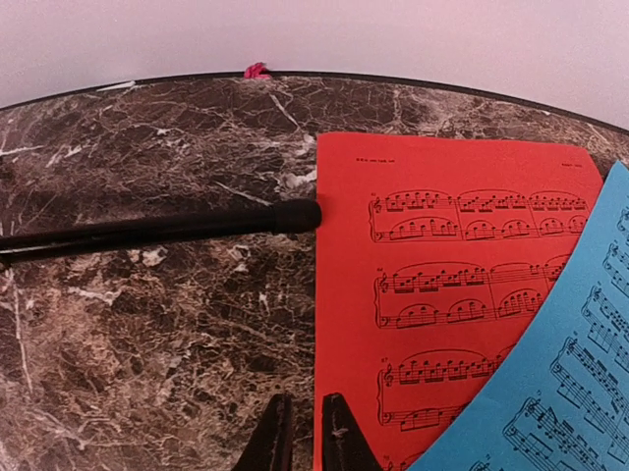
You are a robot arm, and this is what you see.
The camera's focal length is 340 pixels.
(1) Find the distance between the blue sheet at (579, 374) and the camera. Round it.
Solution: It's about 13 cm away.
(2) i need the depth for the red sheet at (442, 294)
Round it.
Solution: Around 16 cm.
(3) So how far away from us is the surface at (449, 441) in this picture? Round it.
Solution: It's about 12 cm away.
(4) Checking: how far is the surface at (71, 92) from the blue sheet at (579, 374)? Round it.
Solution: 55 cm or so.
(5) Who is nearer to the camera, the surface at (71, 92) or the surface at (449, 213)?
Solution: The surface at (449, 213) is nearer.
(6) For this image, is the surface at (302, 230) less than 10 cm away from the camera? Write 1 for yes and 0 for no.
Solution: 0
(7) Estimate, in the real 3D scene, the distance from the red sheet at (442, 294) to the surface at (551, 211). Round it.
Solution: It comes to 10 cm.
